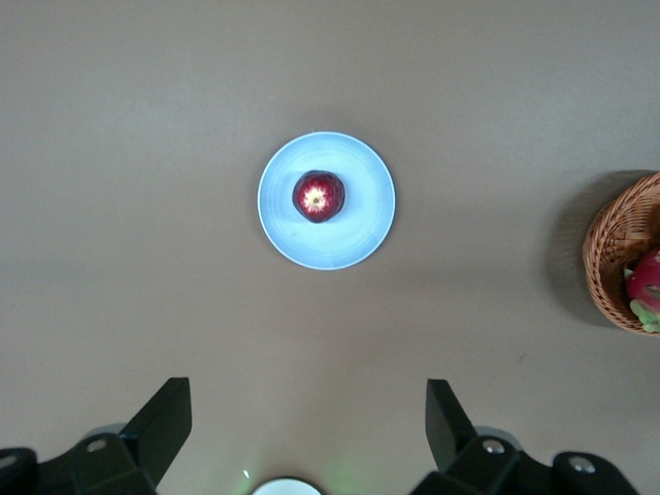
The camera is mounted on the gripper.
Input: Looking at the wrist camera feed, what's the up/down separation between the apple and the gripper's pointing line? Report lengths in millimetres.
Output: Up: 106 mm
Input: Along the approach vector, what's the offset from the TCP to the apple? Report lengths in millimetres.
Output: 356 mm
